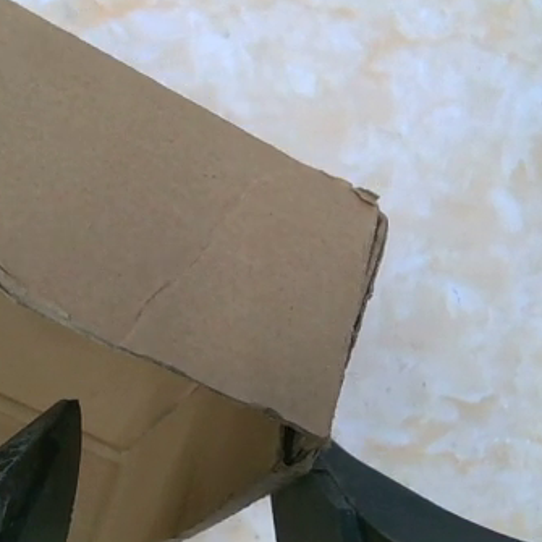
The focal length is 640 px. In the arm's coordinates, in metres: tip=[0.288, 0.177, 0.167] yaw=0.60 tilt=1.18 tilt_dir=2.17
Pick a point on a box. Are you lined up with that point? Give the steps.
Box: at (68, 219)
Where the gripper would land if lowered vertically: (167, 422)
Error right in the picture ≈ -0.016 m
Error up in the picture ≈ 0.022 m
Picture right, in the arm's axes = (cos(yaw), sin(yaw)) = (cos(0.60), sin(0.60)) = (0.825, 0.565)
Picture up, in the arm's axes = (-sin(yaw), cos(yaw)) = (-0.565, 0.825)
Move = error right * picture right + error up * picture up = -0.016 * (0.825, 0.565) + 0.022 * (-0.565, 0.825) = (-0.026, 0.009) m
Target = tip + move = (0.288, 0.177) + (-0.026, 0.009) = (0.262, 0.186) m
Distance to move = sqrt((-0.026)^2 + 0.009^2) = 0.028 m
Lined up (within 0.02 m)? 0.028 >= 0.02, so no
